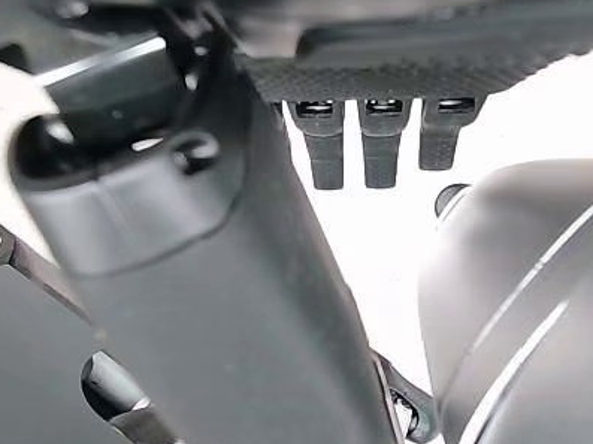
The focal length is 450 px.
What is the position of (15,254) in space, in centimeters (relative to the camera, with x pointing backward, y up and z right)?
(-77.3, -5.5, -45.9)

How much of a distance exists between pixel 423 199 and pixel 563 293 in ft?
1.527

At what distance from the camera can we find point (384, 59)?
63 mm

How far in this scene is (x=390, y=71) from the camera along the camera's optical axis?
0.235 ft

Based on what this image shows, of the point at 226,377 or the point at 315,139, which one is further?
the point at 315,139

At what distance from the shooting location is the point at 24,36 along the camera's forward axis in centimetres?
5.6

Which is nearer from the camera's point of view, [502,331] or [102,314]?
[102,314]

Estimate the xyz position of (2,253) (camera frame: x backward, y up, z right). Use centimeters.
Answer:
(-76.2, -5.1, -47.3)

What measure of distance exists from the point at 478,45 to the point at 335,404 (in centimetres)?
6.3

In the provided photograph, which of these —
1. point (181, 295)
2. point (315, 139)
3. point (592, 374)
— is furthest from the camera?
point (315, 139)

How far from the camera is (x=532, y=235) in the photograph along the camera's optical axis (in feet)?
0.432

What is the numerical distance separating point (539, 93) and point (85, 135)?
56.1 centimetres

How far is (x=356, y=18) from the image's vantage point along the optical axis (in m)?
0.054

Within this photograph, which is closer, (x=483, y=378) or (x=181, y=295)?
(x=181, y=295)

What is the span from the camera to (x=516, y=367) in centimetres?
10.5

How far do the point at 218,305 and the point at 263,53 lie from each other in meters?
0.036

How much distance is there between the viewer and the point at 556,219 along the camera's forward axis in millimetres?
127

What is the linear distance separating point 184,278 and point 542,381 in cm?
8.3

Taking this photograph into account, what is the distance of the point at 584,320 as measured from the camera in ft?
0.315

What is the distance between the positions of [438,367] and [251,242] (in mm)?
109

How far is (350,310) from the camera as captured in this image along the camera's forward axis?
85 mm

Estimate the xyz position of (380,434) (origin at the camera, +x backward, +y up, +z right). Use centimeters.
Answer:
(-9.0, -4.4, 1.7)

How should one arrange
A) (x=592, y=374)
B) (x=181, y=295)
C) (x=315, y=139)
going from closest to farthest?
(x=181, y=295)
(x=592, y=374)
(x=315, y=139)
